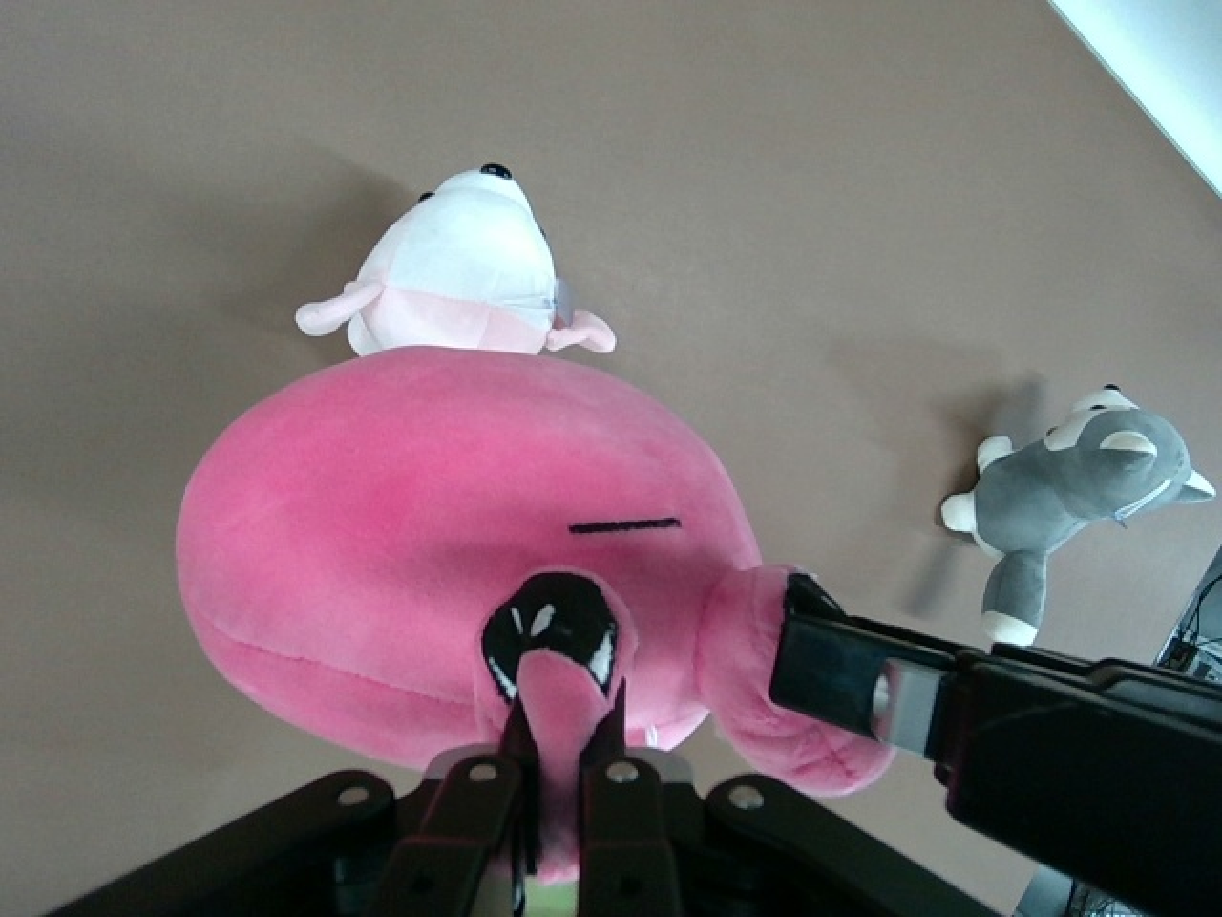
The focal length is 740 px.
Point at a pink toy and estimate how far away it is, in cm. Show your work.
Pixel: (430, 535)
Edge pixels: (239, 418), (846, 792)
Size in the image = sqrt((846 - 239)^2 + (792 - 418)^2) = 713 px
Real size: about 19.4 cm
Depth = focal length * real size / size in the image = 740 * 19.4 / 713 = 20.1 cm
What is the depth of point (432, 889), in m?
0.085
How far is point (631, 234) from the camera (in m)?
0.555
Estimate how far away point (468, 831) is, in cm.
10.1
